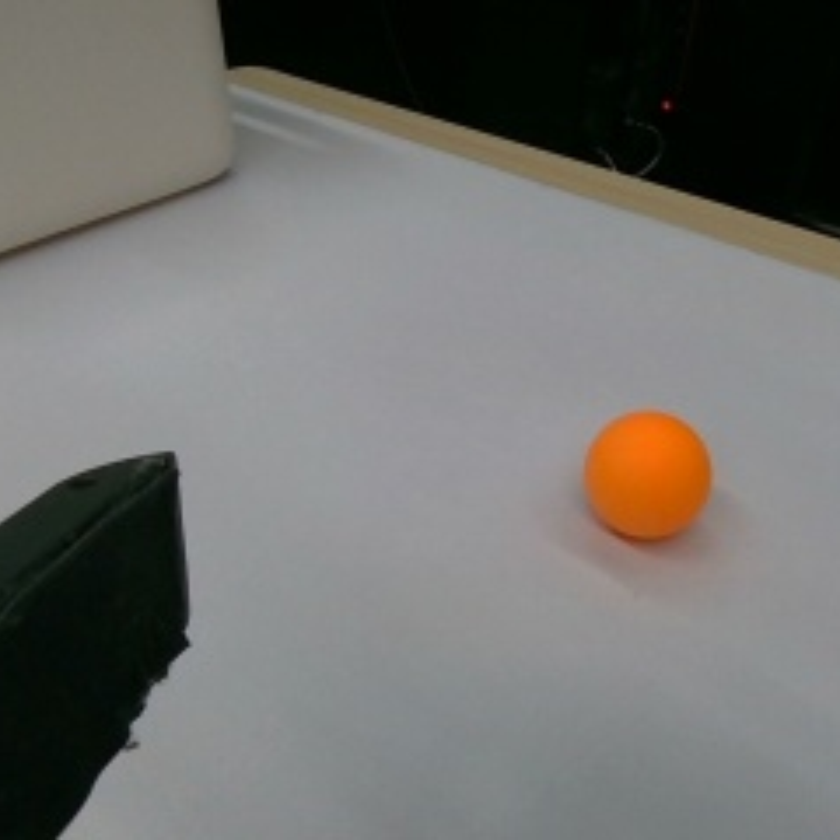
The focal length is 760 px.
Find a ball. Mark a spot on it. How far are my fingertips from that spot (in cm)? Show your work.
Where the fingertips would meet: at (537, 478), depth ≈ 11.2 cm
Ball: at (649, 474), depth ≈ 22.2 cm
Forward = object depth - fingertip depth = 22.2 - 11.2 = 11.0 cm
Right of the fingertips ≈ 4.1 cm
Down from the fingertips ≈ 0.7 cm
Straight-line distance = sqrt(forward^2 + right^2 + down^2) = sqrt(11.0^2 + 4.1^2 + 0.7^2) = 11.8 cm
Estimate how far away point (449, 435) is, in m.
0.277
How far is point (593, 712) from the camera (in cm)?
19.6
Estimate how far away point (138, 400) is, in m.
0.291
